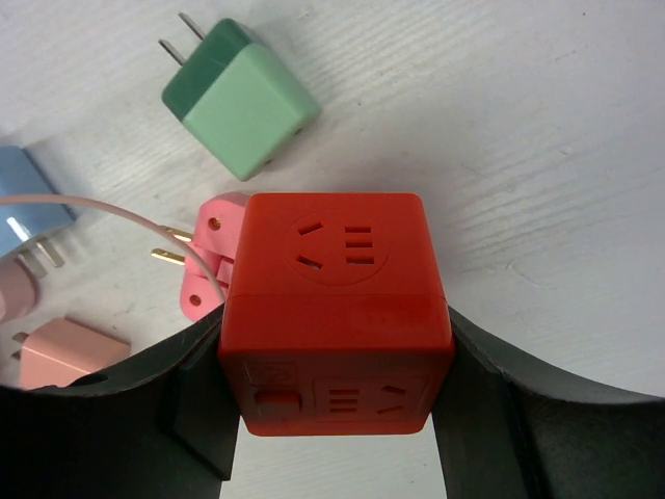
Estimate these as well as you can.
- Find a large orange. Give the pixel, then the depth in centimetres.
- The camera can't see the large orange from here.
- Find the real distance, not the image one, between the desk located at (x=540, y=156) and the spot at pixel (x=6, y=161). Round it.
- 23 cm
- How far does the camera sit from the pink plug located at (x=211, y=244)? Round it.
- 18 cm
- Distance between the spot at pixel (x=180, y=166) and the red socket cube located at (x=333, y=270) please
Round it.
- 11 cm
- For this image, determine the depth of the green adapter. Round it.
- 14 cm
